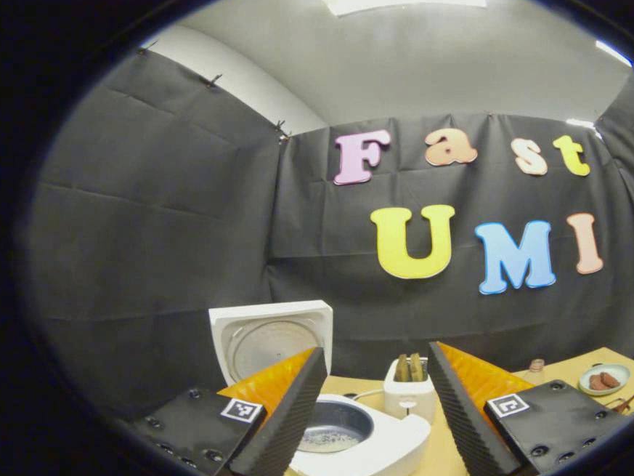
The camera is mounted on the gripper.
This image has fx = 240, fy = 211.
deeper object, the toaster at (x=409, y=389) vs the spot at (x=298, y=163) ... The spot at (x=298, y=163)
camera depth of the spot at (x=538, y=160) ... 651 mm
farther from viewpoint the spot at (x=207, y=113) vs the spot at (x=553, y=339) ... The spot at (x=207, y=113)
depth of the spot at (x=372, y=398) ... 601 mm
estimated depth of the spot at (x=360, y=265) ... 975 mm
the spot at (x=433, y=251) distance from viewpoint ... 830 mm
